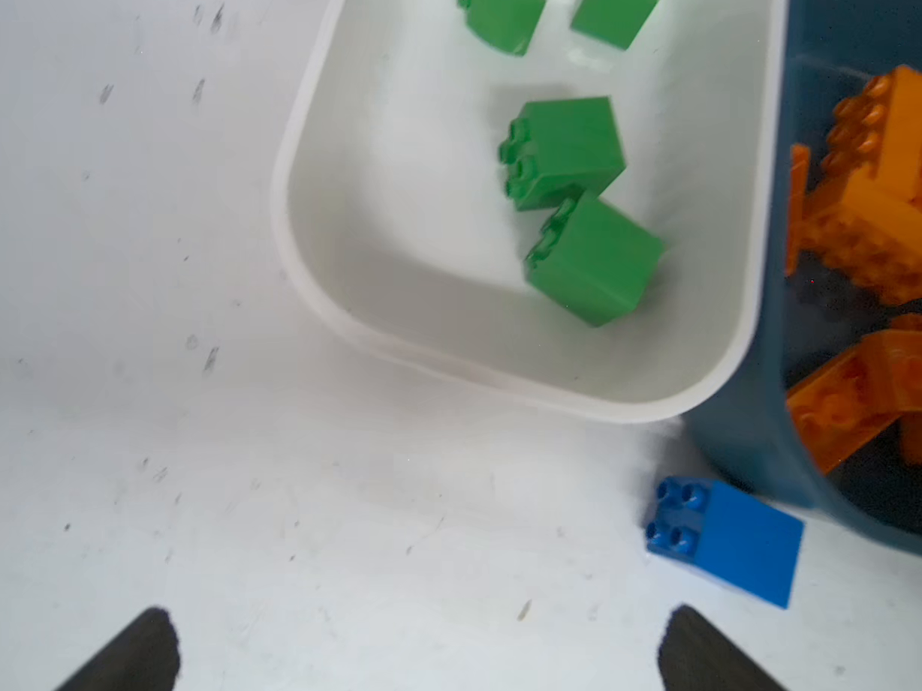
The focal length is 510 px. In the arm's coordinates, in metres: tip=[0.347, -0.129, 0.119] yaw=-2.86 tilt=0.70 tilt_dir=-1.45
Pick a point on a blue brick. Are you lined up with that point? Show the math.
Blue brick: at (710, 528)
Spot straight below the gripper: (372, 544)
Error right in the picture: about 0.123 m
Error up in the picture: about 0.006 m
Picture right, in the arm's axes = (cos(yaw), sin(yaw)) = (cos(-2.86), sin(-2.86)) = (-0.961, -0.278)
Picture up, in the arm's axes = (-sin(yaw), cos(yaw)) = (0.278, -0.961)
Move = error right * picture right + error up * picture up = 0.123 * (-0.961, -0.278) + 0.006 * (0.278, -0.961) = (-0.117, -0.040) m
Target = tip + move = (0.347, -0.129) + (-0.117, -0.040) = (0.230, -0.169) m
Distance to move = sqrt((-0.117)^2 + (-0.040)^2) = 0.124 m
Lined up (within 0.02 m)? 0.124 >= 0.02, so no
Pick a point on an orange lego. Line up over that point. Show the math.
Orange lego: at (875, 140)
Spot straight below the gripper: (372, 544)
Error right in the picture: about 0.227 m
Error up in the picture: about 0.163 m
Picture right, in the arm's axes = (cos(yaw), sin(yaw)) = (cos(-2.86), sin(-2.86)) = (-0.961, -0.278)
Picture up, in the arm's axes = (-sin(yaw), cos(yaw)) = (0.278, -0.961)
Move = error right * picture right + error up * picture up = 0.227 * (-0.961, -0.278) + 0.163 * (0.278, -0.961) = (-0.173, -0.220) m
Target = tip + move = (0.347, -0.129) + (-0.173, -0.220) = (0.174, -0.349) m
Distance to move = sqrt((-0.173)^2 + (-0.220)^2) = 0.280 m
Lined up already (within 0.02 m)? 0.280 >= 0.02, so no
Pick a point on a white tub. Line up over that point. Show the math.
White tub: at (405, 241)
Spot straight below the gripper: (372, 544)
Error right in the picture: about 0.013 m
Error up in the picture: about 0.120 m
Picture right, in the arm's axes = (cos(yaw), sin(yaw)) = (cos(-2.86), sin(-2.86)) = (-0.961, -0.278)
Picture up, in the arm's axes = (-sin(yaw), cos(yaw)) = (0.278, -0.961)
Move = error right * picture right + error up * picture up = 0.013 * (-0.961, -0.278) + 0.120 * (0.278, -0.961) = (0.021, -0.119) m
Target = tip + move = (0.347, -0.129) + (0.021, -0.119) = (0.368, -0.248) m
Distance to move = sqrt(0.021^2 + (-0.119)^2) = 0.121 m
Lined up already (within 0.02 m)? 0.121 >= 0.02, so no
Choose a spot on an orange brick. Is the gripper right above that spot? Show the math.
Orange brick: at (835, 413)
Spot straight below the gripper: (372, 544)
Error right in the picture: about 0.202 m
Error up in the picture: about 0.049 m
Picture right, in the arm's axes = (cos(yaw), sin(yaw)) = (cos(-2.86), sin(-2.86)) = (-0.961, -0.278)
Picture up, in the arm's axes = (-sin(yaw), cos(yaw)) = (0.278, -0.961)
Move = error right * picture right + error up * picture up = 0.202 * (-0.961, -0.278) + 0.049 * (0.278, -0.961) = (-0.181, -0.103) m
Target = tip + move = (0.347, -0.129) + (-0.181, -0.103) = (0.166, -0.232) m
Distance to move = sqrt((-0.181)^2 + (-0.103)^2) = 0.208 m
Lined up (within 0.02 m)? 0.208 >= 0.02, so no
